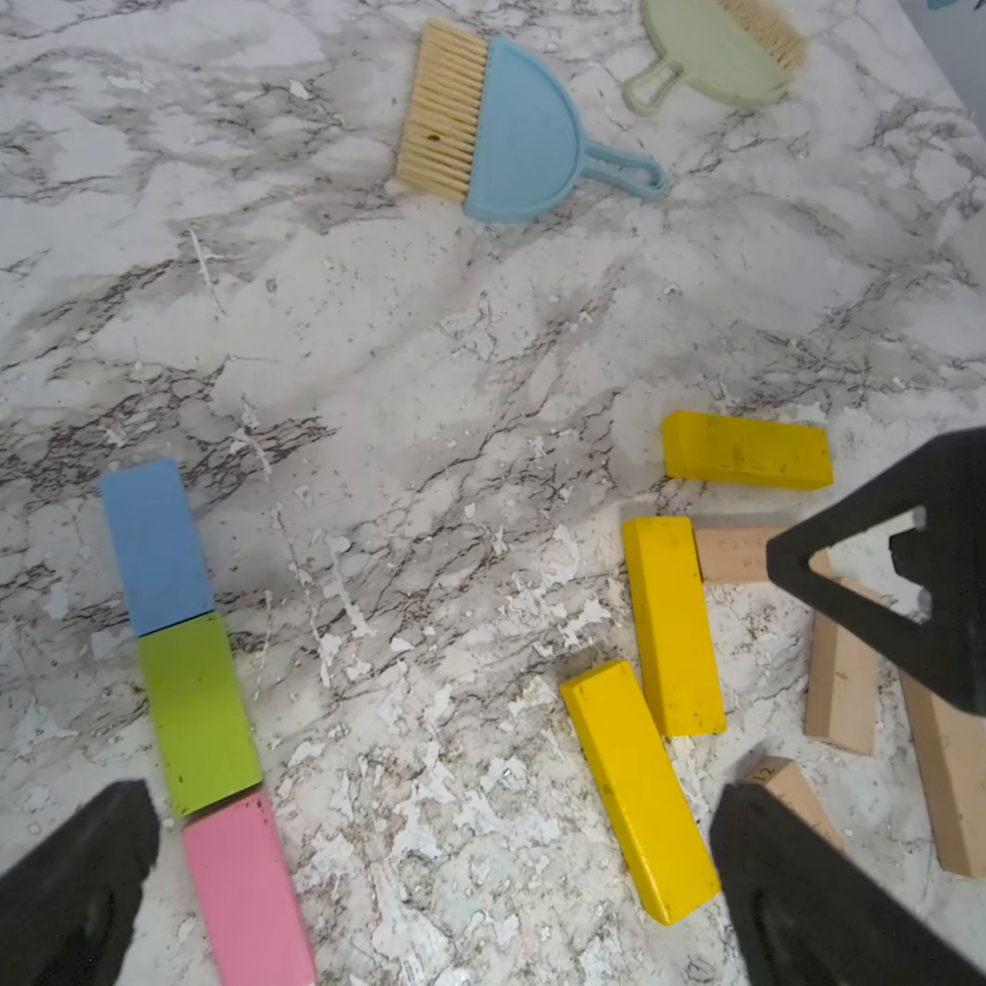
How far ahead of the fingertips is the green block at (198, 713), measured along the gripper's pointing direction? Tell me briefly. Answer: 91 millimetres from the fingertips.
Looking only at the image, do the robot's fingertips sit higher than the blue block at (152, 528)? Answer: No.
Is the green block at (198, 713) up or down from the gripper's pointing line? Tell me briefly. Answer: Move the gripper down.
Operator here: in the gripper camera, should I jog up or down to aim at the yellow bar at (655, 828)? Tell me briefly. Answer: Should be down.
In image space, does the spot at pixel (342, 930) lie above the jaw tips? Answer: No.
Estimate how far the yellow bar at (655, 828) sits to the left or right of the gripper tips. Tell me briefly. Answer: 92 millimetres right, roughly.
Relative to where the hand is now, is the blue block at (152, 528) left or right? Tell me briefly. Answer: That's left.
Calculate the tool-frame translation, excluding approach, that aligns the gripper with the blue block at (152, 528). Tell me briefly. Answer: It's 106 millimetres left and 30 millimetres down.
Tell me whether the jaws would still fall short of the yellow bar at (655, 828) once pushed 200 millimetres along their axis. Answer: no
